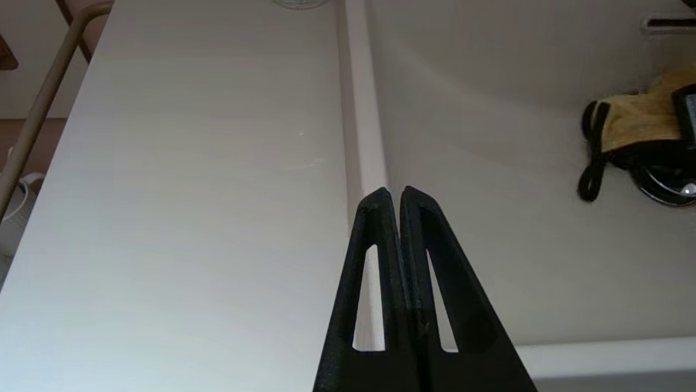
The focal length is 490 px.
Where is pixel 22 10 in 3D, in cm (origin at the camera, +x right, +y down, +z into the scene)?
(-36.7, -20.9, 55.4)

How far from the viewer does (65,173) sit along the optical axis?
0.336 m

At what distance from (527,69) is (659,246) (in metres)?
0.201

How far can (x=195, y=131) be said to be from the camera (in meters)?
0.377

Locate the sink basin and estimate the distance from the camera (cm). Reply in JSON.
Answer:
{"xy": [508, 263], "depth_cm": 37.8}

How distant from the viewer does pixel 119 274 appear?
0.952 feet

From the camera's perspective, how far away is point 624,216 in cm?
42.0

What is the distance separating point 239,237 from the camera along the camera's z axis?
31.4 centimetres

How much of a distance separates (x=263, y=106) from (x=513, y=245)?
23.4 cm

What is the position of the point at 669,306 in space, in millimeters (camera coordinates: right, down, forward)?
(247, 85, 361)

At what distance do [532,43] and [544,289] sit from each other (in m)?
0.234

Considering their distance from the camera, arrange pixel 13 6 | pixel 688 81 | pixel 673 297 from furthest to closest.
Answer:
pixel 13 6
pixel 688 81
pixel 673 297

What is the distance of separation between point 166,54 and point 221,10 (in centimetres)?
8.5

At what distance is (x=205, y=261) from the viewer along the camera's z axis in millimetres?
300

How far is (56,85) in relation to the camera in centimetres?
42.1

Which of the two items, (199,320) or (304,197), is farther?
(304,197)

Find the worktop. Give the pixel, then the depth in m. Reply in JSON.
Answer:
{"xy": [174, 212], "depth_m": 0.324}

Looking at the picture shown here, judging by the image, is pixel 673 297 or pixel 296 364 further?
pixel 673 297

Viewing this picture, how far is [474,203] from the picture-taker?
413mm

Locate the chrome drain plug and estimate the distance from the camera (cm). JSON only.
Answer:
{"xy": [669, 186], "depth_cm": 43.2}
